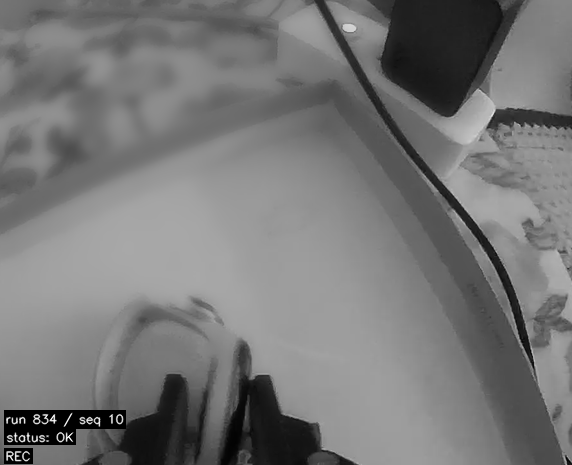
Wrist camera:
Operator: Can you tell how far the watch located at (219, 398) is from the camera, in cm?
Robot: 10.4 centimetres
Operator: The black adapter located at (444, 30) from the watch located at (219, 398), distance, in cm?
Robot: 15.4 centimetres
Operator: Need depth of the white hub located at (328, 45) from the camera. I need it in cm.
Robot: 18.6 centimetres
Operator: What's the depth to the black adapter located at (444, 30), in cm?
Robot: 13.3 centimetres
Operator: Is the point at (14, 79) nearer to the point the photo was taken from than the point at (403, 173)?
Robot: no
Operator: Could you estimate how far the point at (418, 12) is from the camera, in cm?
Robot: 13.4 centimetres
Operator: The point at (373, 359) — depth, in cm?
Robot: 13.9 centimetres
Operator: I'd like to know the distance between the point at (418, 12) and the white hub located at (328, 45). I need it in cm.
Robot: 6.0 centimetres
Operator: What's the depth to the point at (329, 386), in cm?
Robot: 13.4 centimetres
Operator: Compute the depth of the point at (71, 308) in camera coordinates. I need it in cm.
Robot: 14.0 centimetres
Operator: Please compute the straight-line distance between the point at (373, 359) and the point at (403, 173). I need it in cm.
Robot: 7.3 centimetres
